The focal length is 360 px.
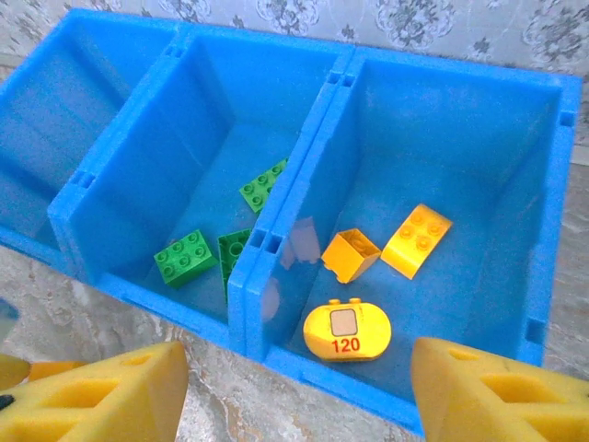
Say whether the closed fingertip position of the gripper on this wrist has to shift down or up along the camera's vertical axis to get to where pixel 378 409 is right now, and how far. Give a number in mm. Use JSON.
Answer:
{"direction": "down", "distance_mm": 79}

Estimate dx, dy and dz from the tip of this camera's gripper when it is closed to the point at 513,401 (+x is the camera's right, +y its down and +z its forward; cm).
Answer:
(4.3, 0.1, -2.2)

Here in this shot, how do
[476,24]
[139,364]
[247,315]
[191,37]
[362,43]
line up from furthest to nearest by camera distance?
[362,43]
[191,37]
[476,24]
[247,315]
[139,364]

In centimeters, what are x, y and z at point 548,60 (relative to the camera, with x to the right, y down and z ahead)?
(20.6, -13.1, 29.0)

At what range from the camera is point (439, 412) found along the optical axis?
77 mm

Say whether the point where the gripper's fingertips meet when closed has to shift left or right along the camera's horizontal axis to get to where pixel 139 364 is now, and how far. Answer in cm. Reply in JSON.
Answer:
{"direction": "left", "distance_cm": 3.5}

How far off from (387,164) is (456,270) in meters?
0.118

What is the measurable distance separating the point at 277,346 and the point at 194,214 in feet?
0.571

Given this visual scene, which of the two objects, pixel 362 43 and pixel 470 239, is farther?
pixel 362 43

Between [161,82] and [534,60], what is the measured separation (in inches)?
12.17

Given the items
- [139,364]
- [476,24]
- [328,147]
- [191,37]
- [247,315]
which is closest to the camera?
[139,364]

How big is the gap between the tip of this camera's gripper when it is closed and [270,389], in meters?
0.217

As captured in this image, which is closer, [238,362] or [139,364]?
[139,364]

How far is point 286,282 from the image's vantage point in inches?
9.46

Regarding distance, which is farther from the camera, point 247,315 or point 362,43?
point 362,43

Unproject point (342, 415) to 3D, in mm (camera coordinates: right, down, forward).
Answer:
(35, 146, 269)

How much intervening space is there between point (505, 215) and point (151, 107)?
29.5 centimetres

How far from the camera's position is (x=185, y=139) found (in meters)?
0.343

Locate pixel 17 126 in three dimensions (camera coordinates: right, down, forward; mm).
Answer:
(-257, -88, 329)

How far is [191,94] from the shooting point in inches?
13.17

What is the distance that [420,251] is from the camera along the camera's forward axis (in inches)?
11.37

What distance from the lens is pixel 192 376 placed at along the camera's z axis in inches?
11.78

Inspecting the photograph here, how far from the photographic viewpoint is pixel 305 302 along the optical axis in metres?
0.299

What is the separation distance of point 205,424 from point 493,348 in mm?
218

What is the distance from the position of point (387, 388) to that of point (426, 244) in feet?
0.376

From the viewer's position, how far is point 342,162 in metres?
0.292

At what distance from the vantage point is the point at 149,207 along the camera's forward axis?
32.2 cm
